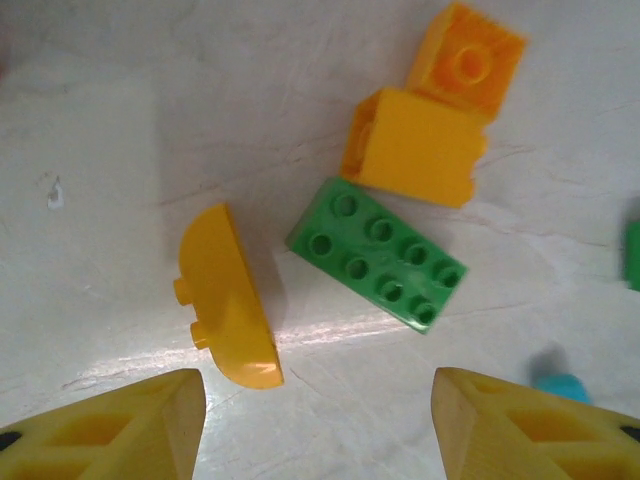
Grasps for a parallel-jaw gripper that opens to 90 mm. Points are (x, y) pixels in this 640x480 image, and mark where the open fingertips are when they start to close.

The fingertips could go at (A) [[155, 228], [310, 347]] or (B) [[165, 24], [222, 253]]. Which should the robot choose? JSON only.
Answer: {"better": "A", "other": "finger_hits_object"}

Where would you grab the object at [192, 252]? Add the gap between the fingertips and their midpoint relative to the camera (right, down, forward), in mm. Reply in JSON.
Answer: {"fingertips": [[162, 312], [283, 272]], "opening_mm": 47, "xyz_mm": [-34, 19, 147]}

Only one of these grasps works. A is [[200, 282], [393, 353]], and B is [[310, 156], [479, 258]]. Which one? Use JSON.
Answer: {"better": "B", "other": "misses"}

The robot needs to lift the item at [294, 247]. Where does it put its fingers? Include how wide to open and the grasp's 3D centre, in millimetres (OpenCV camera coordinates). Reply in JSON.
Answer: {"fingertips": [[333, 306], [441, 102]], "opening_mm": 90, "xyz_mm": [28, -14, 153]}

